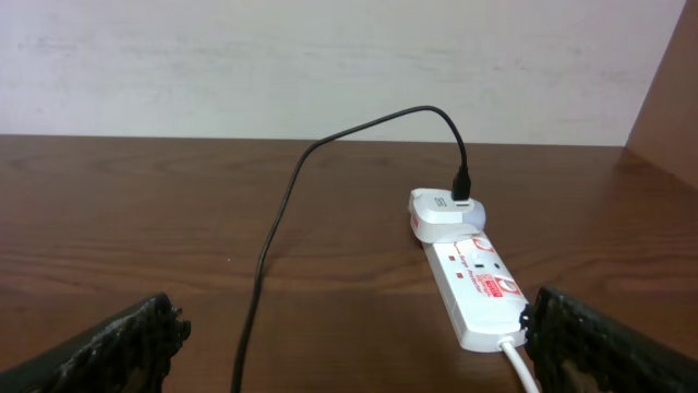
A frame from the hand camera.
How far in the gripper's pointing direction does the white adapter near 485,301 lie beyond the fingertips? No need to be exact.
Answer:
15 cm
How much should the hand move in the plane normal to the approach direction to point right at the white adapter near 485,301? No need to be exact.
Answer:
right by 11 cm, then down by 13 cm
